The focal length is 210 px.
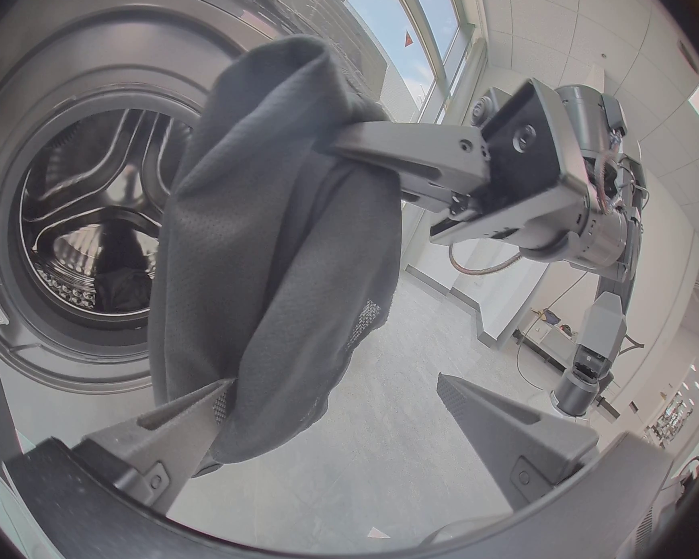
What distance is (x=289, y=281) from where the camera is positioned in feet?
0.259

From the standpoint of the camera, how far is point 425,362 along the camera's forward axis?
41.41 inches

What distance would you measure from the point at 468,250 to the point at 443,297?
60.4 centimetres

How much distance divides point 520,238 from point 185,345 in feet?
0.546

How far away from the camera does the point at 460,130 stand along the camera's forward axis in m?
0.070

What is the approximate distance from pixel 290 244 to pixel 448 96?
8.601 feet

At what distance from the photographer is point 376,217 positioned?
0.086 meters

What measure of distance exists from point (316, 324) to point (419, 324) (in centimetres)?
147.7

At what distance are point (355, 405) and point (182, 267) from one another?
2.435ft

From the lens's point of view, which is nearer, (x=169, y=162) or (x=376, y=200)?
(x=376, y=200)

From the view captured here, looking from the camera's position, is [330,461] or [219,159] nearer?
[219,159]

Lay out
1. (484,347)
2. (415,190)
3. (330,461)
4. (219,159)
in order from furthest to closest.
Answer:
(484,347), (330,461), (415,190), (219,159)

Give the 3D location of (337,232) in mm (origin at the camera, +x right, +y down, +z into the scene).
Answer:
(-5, -19, 82)

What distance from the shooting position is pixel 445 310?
1.925 metres

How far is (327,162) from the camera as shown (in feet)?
0.259

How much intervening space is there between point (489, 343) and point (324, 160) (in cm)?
206.0

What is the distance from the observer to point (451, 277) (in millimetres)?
2321

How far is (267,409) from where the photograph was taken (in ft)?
0.258

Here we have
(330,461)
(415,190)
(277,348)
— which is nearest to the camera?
(277,348)

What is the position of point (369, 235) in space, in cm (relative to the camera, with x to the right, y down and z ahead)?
(0.8, -1.8, 8.7)

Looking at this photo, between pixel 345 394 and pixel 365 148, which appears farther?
pixel 345 394

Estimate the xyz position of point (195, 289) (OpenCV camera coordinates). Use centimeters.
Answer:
(-5.7, 0.4, 6.6)

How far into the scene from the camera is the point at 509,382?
1210 mm
